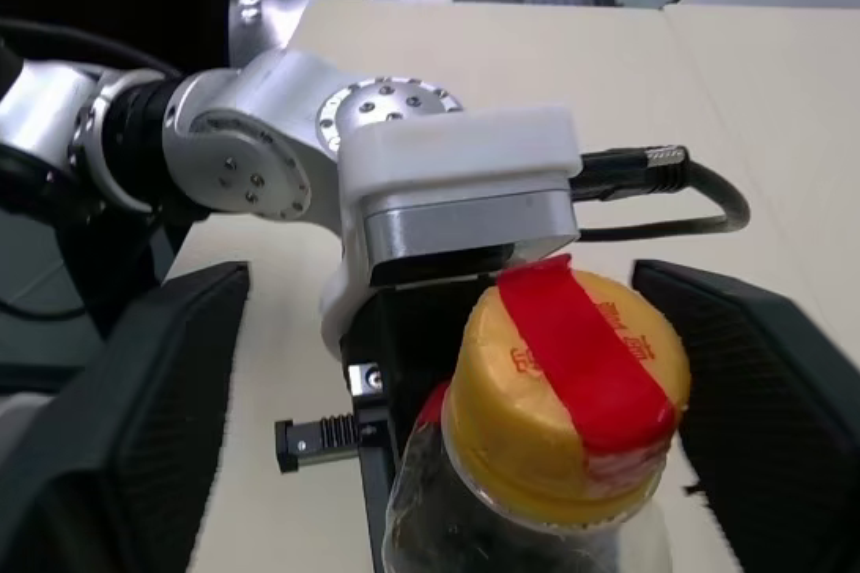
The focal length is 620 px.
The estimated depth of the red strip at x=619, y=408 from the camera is 0.07m.
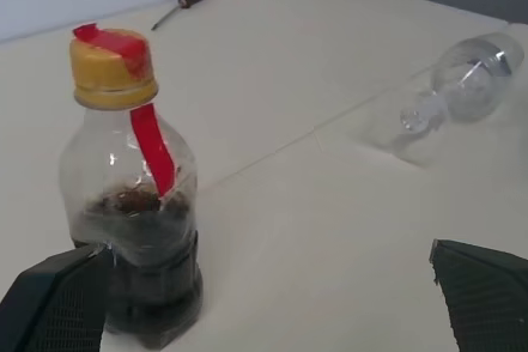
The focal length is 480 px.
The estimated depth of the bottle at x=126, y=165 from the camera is 0.20m.
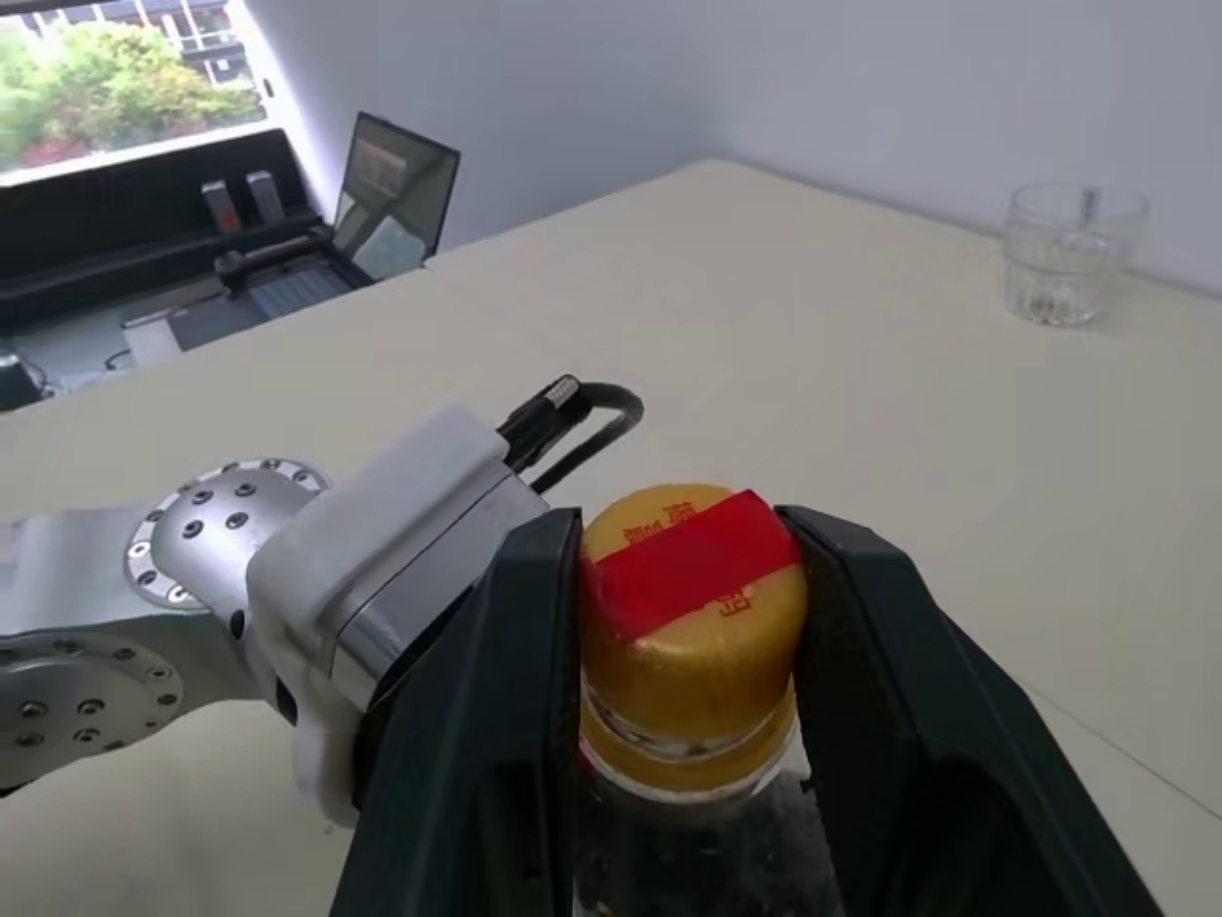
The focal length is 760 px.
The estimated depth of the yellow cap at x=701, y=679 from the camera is 0.08m.
